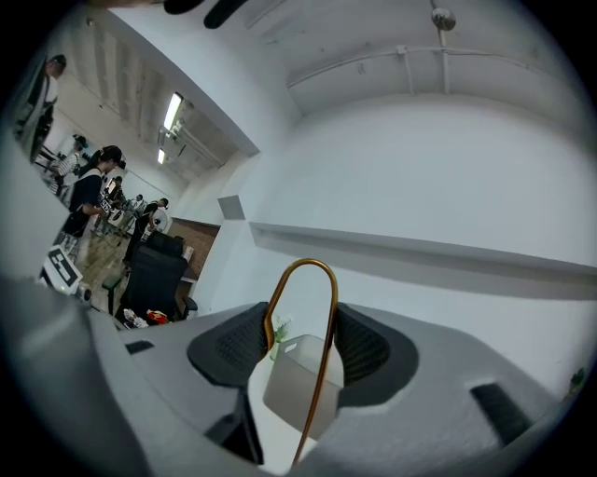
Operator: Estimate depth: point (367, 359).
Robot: Estimated at 0.064 m.
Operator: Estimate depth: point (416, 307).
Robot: Estimated at 0.491 m.
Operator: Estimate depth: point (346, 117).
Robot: Estimated at 1.115 m.
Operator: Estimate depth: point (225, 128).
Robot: Estimated at 1.028 m.
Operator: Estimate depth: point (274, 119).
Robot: Estimated at 1.276 m.
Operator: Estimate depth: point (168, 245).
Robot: Estimated at 1.066 m.
